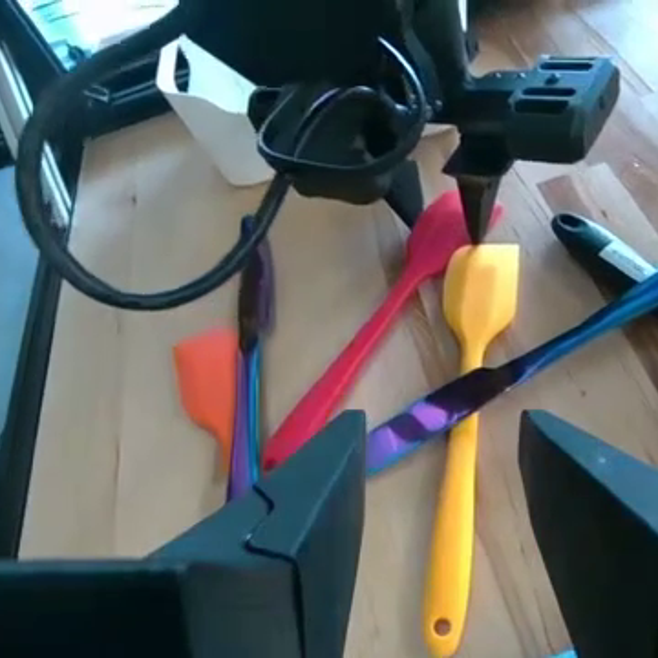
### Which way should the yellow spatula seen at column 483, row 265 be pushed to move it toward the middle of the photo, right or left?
left

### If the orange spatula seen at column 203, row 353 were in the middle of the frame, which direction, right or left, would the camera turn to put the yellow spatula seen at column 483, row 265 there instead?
right

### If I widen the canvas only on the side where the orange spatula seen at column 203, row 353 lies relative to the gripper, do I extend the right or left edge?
left

